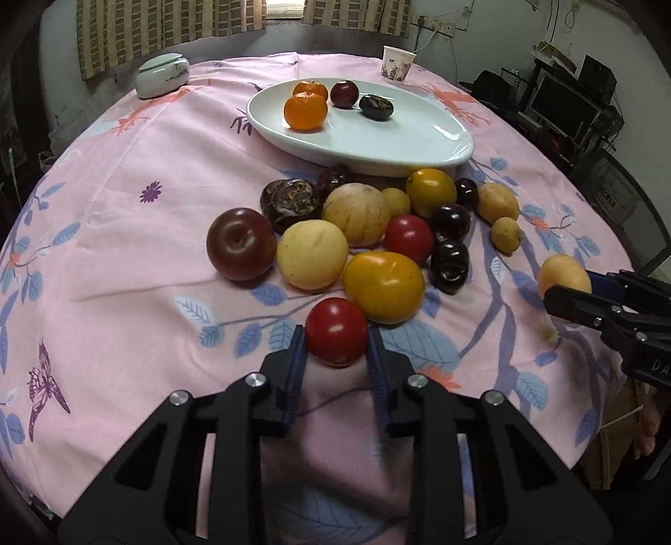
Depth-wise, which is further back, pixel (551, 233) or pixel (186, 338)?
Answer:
pixel (551, 233)
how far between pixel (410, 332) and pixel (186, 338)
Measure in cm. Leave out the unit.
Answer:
12.0
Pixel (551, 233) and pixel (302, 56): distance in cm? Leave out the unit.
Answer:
70.0
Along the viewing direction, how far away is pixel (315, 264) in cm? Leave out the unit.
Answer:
12.5
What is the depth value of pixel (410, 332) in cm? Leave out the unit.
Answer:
13.2
